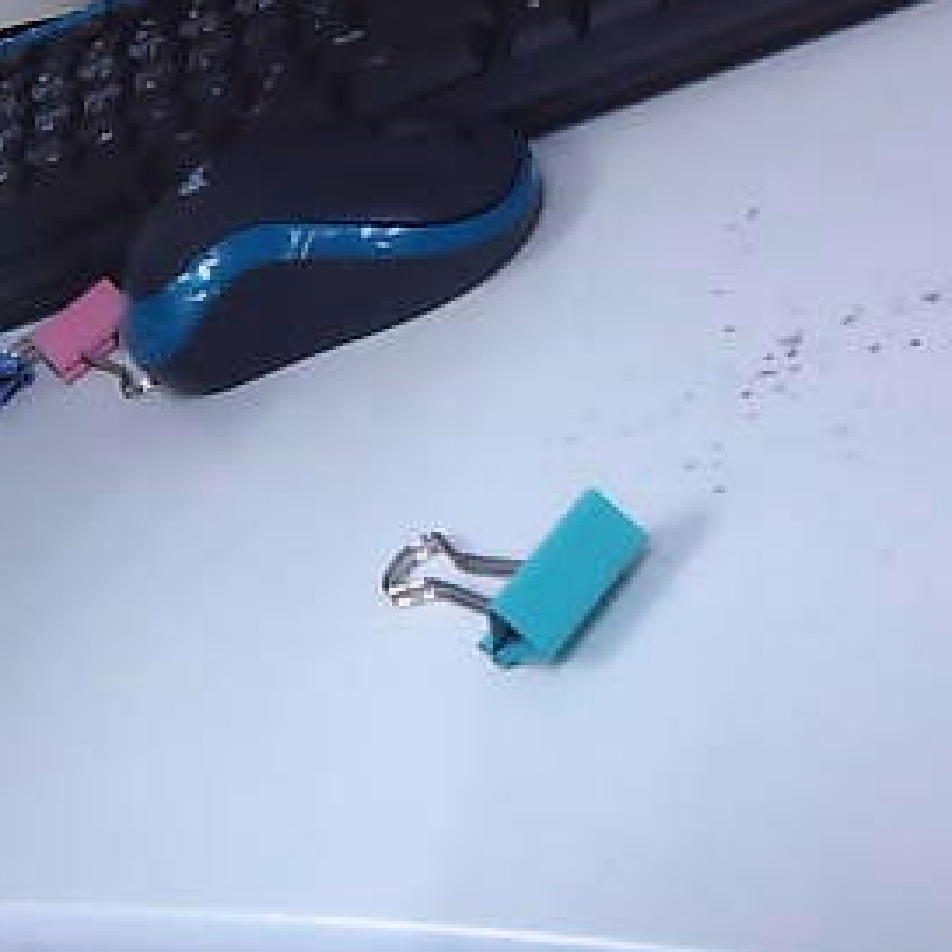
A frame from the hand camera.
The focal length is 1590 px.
Is it correct to say that the pink clip at (78, 334) sits farther from the camera than the teal clip at (593, 551)?

yes

Would a depth camera at this viewpoint give the teal clip at (593, 551) a greater depth reading than the pink clip at (78, 334)?

no

If the pink clip at (78, 334) were turned to face the mouse, would it be facing to the left or right in the photo?

right

Which is nearer the right edge of the frame, the pink clip at (78, 334) or the teal clip at (593, 551)?

the teal clip

Which way would a fan aimed from the mouse at the teal clip at (593, 551) push the air, left or right as seen by the camera?

right

